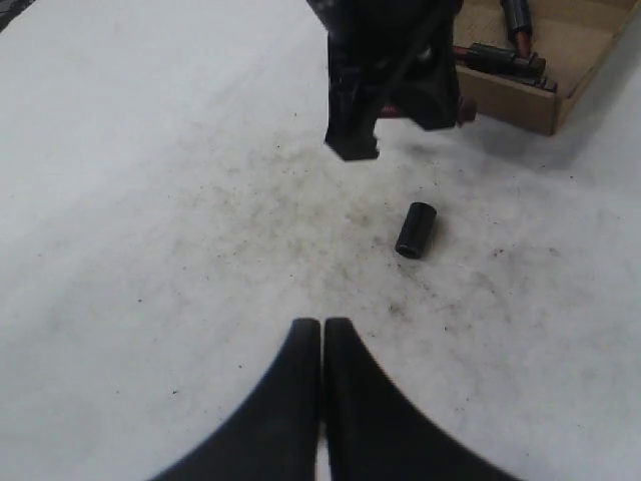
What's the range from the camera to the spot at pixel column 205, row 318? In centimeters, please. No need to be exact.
34 centimeters
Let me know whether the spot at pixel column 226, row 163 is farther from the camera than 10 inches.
yes
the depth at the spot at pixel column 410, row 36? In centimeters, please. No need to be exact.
23 centimeters
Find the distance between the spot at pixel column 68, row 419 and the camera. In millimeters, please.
337 millimeters
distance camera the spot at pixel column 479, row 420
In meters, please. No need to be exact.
0.26 meters
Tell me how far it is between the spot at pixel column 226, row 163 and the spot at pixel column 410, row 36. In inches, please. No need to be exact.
9 inches
